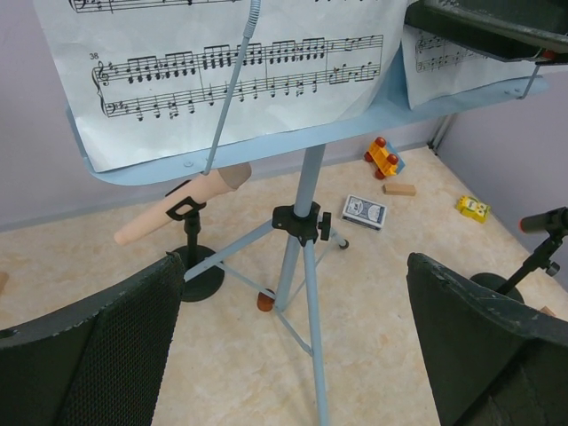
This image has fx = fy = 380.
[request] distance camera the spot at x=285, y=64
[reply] That's 24.0 cm.
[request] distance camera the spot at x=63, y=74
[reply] That's 19.4 cm.
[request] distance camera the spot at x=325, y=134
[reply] That's 26.2 cm.
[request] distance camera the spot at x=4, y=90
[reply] That's 56.5 cm.
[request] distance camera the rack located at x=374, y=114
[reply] That's 28.1 cm.
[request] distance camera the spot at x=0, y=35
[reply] That's 51.6 cm.
